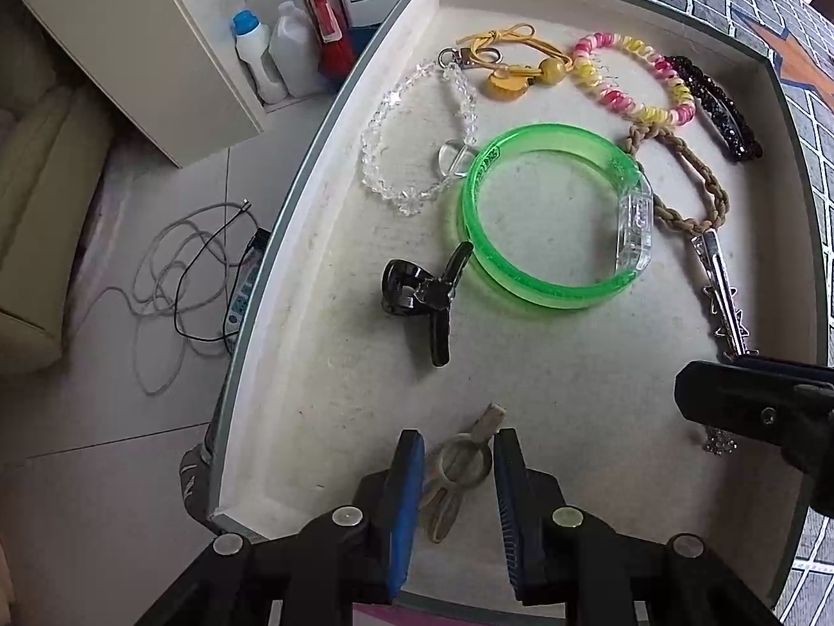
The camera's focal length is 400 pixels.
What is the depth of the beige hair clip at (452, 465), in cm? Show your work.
Real size ≈ 2.1 cm
Edges: (432, 451), (480, 484)
Apparent size = √((480 - 432)² + (484 - 451)²) = 58 px
Depth = focal length × real size / apparent size = 400 × 2.1 / 58 = 14.5 cm
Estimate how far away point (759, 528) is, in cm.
11.9
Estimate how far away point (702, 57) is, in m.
0.16
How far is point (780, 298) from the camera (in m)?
0.14
